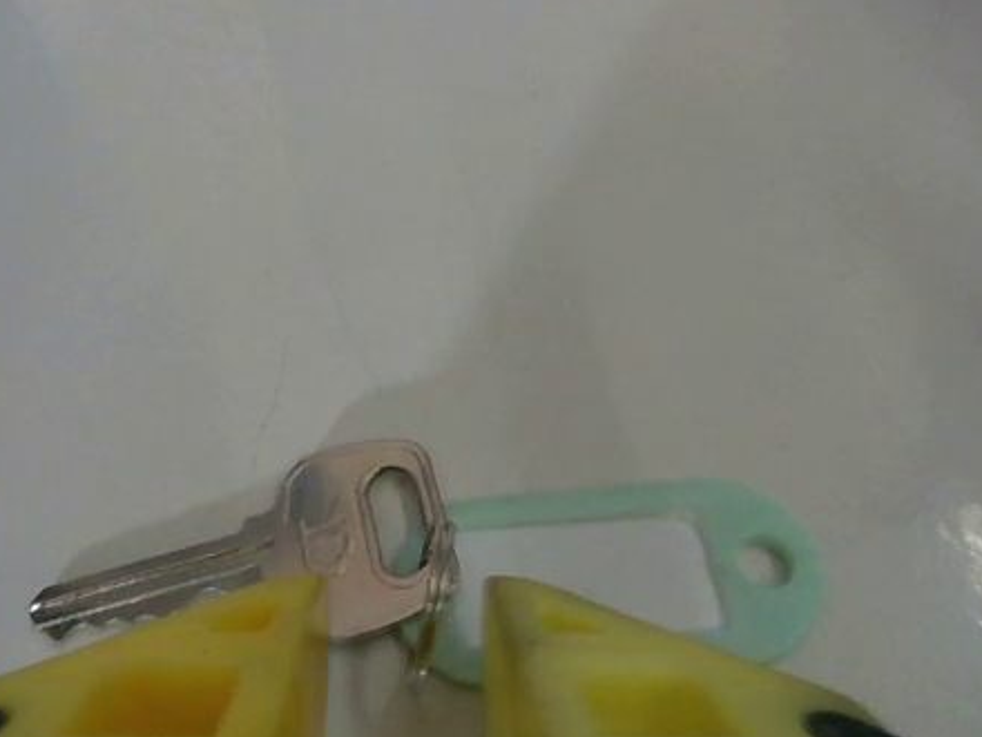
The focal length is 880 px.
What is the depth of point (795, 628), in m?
0.10
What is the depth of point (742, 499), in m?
0.11
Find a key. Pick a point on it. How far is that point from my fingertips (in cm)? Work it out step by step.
Where the fingertips would meet: at (407, 612), depth ≈ 9.4 cm
Key: at (318, 532), depth ≈ 11.0 cm
Forward = object depth − fingertip depth = 11.0 − 9.4 = 1.6 cm
Right of the fingertips ≈ -1.1 cm
Down from the fingertips ≈ -0.4 cm
Distance = √(forward² + right² + down²) = √(1.6² + (-1.1)² + (-0.4)²) = 2.0 cm
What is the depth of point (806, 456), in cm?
11.1
